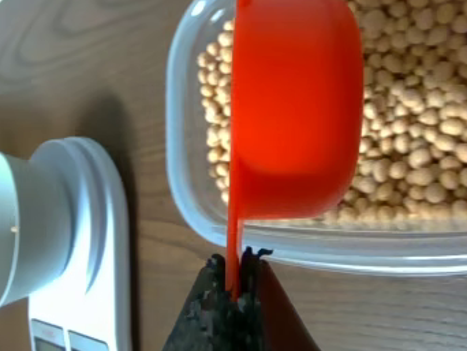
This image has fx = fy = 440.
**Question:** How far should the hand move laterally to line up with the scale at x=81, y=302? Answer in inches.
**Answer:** Looks like 4.6 inches left.

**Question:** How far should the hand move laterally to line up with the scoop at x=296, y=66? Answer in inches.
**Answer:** Looks like 0.6 inches right.

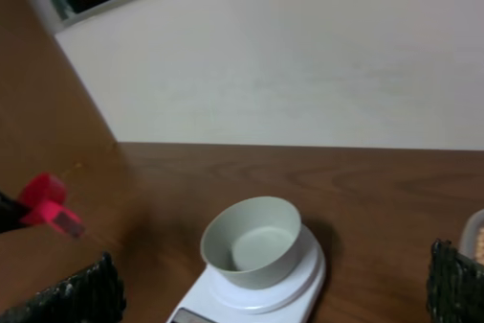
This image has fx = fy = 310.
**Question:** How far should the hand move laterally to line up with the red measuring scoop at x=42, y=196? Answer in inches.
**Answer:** Looks like 10.8 inches left.

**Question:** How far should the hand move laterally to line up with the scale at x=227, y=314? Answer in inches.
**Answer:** Looks like 1.9 inches left.

